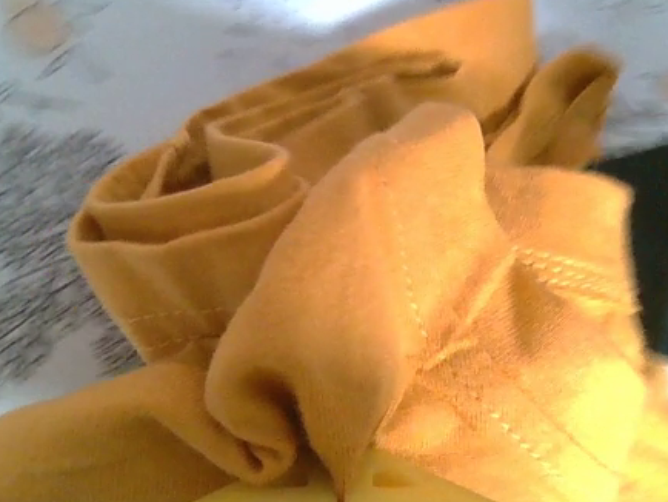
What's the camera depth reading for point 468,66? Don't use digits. Nineteen centimetres.
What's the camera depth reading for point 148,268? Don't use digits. Twelve centimetres.
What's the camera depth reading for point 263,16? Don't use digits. Seventeen centimetres.
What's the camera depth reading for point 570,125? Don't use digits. Twenty-one centimetres.
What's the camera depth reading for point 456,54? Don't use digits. Nineteen centimetres.
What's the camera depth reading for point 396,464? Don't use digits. Eight centimetres.
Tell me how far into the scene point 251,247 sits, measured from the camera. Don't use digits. Eleven centimetres.
